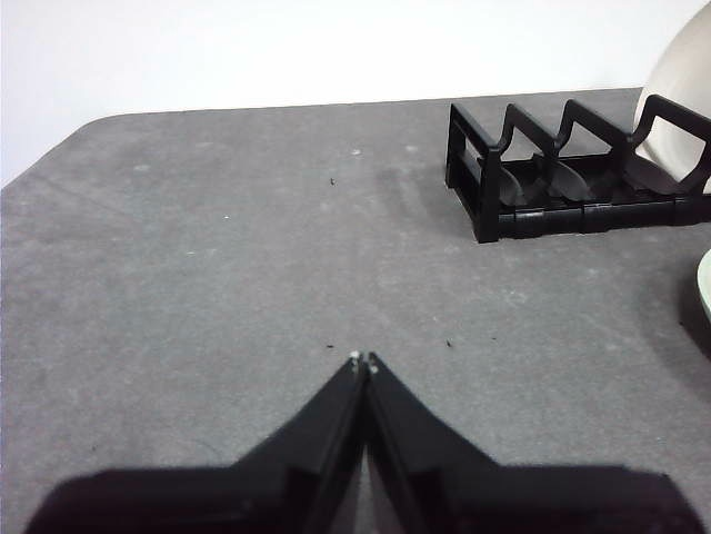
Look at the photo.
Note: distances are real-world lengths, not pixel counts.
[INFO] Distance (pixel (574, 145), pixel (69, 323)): 515 mm.
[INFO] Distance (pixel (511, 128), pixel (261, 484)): 464 mm.
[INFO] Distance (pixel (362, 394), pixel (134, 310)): 280 mm.
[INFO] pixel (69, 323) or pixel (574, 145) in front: Pixel (69, 323).
